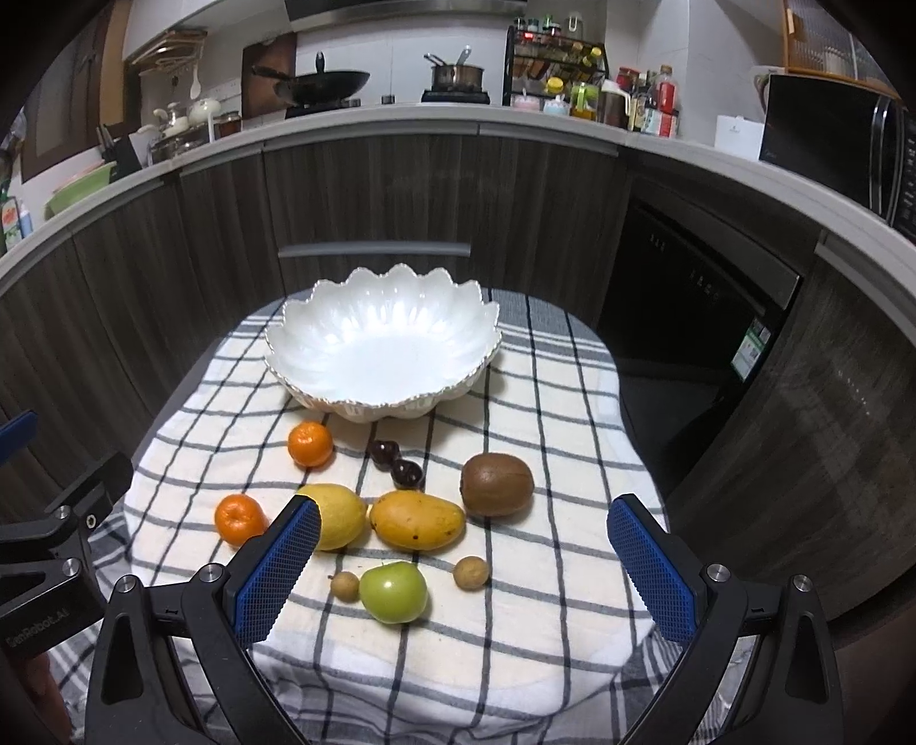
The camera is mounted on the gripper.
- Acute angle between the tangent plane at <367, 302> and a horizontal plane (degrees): 45 deg
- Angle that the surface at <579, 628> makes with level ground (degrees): 0 deg
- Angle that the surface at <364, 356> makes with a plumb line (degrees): 88 deg
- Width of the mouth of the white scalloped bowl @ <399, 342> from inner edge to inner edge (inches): 10.7in
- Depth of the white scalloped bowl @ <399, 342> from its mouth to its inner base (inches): 2.4in
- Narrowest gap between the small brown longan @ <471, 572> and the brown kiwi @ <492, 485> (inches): 1.6in
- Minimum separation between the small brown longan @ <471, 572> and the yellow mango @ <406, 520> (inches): 0.7in
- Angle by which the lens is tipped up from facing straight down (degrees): 50 deg
